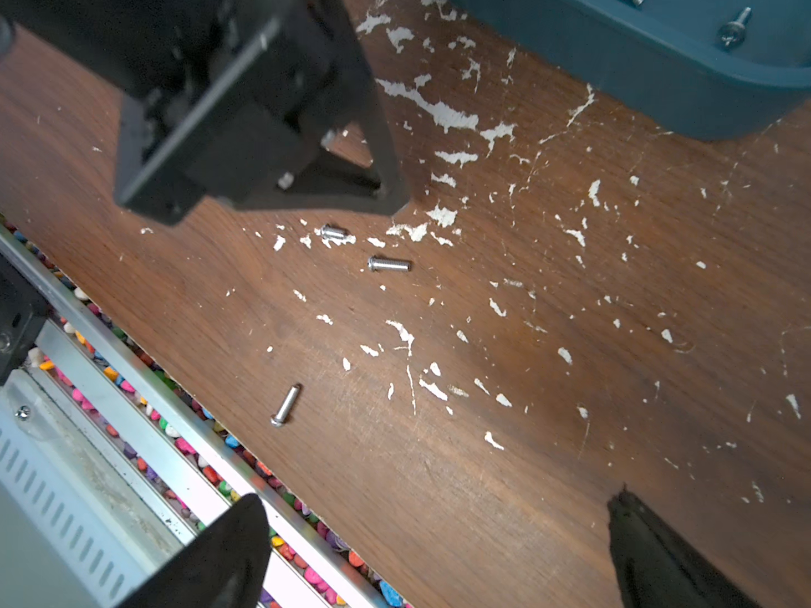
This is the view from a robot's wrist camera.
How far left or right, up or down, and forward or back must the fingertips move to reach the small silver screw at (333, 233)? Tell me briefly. 6cm to the left, 3cm up and 15cm forward, gripper frame.
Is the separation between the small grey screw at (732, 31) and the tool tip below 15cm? no
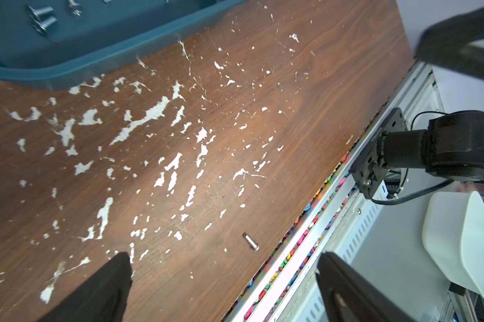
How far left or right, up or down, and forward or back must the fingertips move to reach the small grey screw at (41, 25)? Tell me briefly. 14cm to the left, 10cm up and 12cm forward, gripper frame.
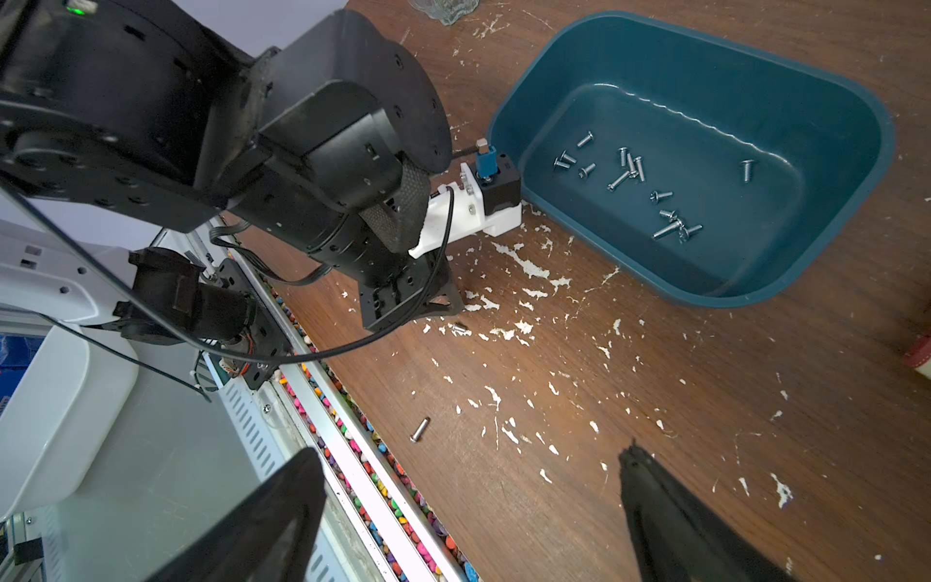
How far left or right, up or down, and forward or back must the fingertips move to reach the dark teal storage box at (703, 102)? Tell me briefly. 20cm to the right, 9cm up and 25cm forward, gripper frame.
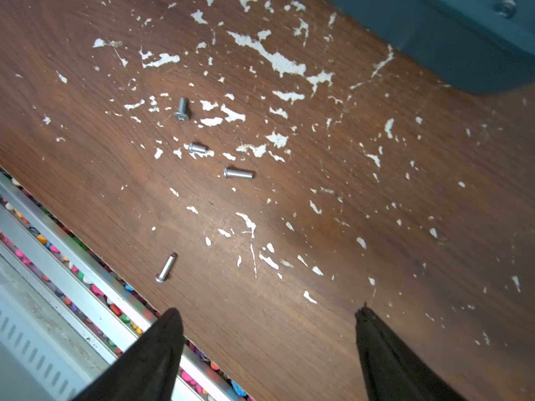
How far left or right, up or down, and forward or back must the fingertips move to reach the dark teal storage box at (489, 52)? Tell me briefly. 10cm to the right, 10cm up and 6cm forward, gripper frame.
